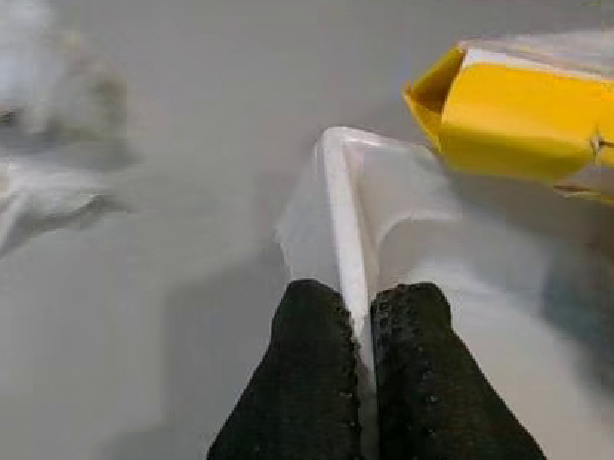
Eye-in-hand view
Prompt: Between the point at (108, 80) and the point at (173, 358), which is at greater depth?
[1] the point at (173, 358)
[2] the point at (108, 80)
Response: 2

Prompt: Determine the distance from the point at (352, 206) to the point at (568, 90).
[1] 0.03 m
[2] 0.05 m
Response: 2

Prompt: Depth of the point at (352, 206) from the viewer?
[1] 0.06 m
[2] 0.11 m
Response: 2

